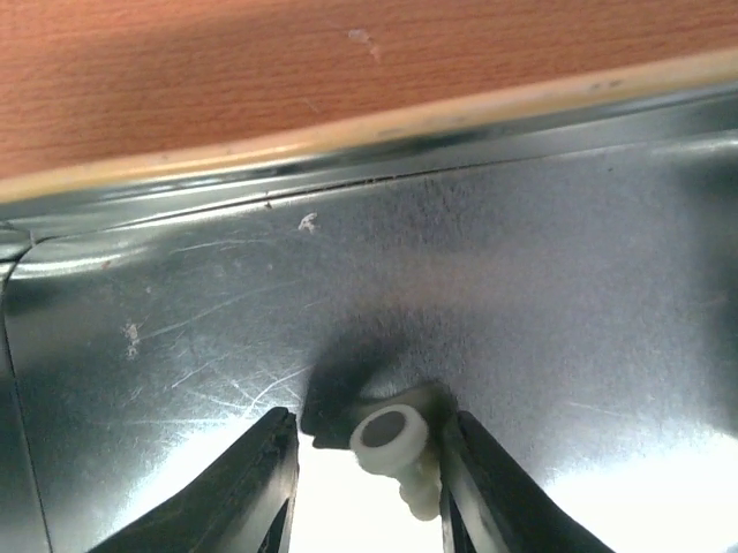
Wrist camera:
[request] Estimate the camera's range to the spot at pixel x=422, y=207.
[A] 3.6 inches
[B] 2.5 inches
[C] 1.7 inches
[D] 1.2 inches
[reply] A
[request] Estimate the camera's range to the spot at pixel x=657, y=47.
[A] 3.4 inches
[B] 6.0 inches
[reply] A
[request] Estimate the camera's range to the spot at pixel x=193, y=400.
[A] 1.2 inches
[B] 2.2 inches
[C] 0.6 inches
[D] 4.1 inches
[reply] D
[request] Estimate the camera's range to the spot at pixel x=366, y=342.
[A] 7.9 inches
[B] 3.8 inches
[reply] B
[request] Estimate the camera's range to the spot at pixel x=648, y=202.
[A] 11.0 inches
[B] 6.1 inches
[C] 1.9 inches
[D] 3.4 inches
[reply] D
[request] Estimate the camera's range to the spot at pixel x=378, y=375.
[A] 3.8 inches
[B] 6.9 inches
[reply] A
